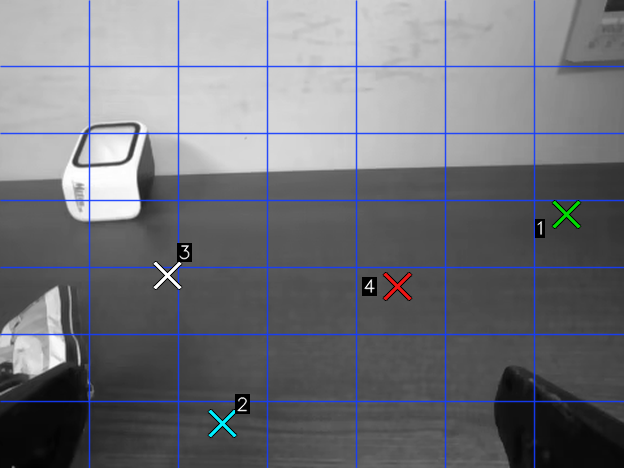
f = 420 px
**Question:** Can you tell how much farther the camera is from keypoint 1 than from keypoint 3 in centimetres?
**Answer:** 9.9 centimeters

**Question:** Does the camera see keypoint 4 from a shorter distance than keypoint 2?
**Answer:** no

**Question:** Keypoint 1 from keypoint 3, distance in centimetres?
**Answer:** 46.1 centimeters

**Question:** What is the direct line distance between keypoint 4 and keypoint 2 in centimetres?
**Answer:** 20.1 centimeters

